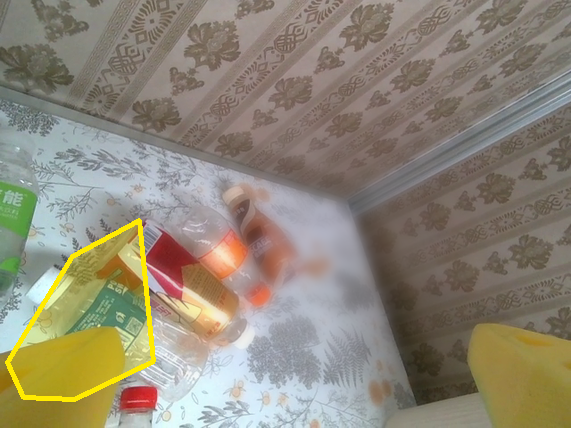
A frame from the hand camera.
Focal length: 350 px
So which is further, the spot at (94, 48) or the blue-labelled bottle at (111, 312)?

the spot at (94, 48)

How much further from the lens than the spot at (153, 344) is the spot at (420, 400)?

approx. 445 mm

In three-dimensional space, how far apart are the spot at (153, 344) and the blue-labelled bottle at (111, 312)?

approx. 46 mm

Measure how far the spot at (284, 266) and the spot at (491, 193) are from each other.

approx. 493 mm

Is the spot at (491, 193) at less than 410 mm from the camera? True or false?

false

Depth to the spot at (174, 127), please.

approx. 514 mm

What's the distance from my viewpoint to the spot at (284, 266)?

approx. 489 mm

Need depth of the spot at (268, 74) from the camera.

approx. 470 mm

